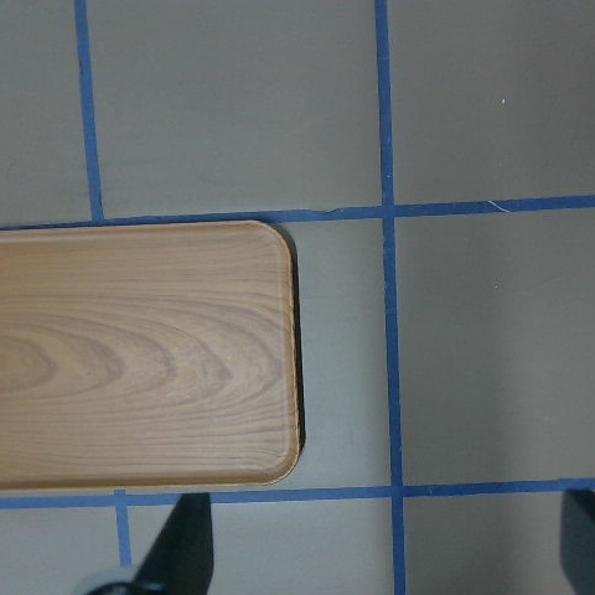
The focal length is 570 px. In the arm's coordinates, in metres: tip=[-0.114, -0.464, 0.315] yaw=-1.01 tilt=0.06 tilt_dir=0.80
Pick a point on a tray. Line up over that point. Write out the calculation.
Tray: at (113, 356)
Going straight down, the gripper lands at: (361, 347)
Offset right in the image ≈ -0.213 m
Offset up in the image ≈ -0.002 m
Image right, in the arm's axes = (cos(yaw), sin(yaw)) = (cos(-1.01), sin(-1.01)) = (0.532, -0.847)
Image up, in the arm's axes = (-sin(yaw), cos(yaw)) = (0.847, 0.532)
Move = offset right · image right + offset up · image up = -0.213 · (0.532, -0.847) + (-0.002) · (0.847, 0.532) = (-0.115, 0.179) m
Goal = tip + move = (-0.114, -0.464) + (-0.115, 0.179) = (-0.229, -0.285) m
Distance to move = √((-0.115)² + 0.179²) = 0.213 m
Lined up before moving (within 0.02 m)? 0.213 ≥ 0.02, so no
